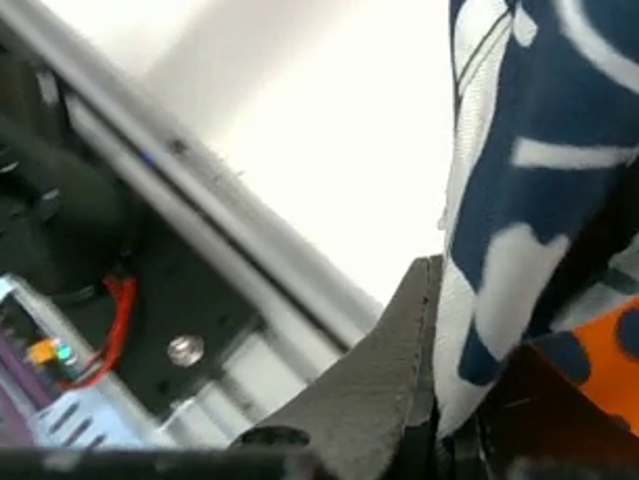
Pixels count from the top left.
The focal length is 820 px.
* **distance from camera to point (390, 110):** 45.3 cm
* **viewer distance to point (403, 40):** 47.4 cm
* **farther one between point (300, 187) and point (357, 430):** point (300, 187)
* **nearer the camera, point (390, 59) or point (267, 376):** point (267, 376)
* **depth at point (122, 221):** 43.3 cm
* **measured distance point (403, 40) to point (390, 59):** 1.4 cm
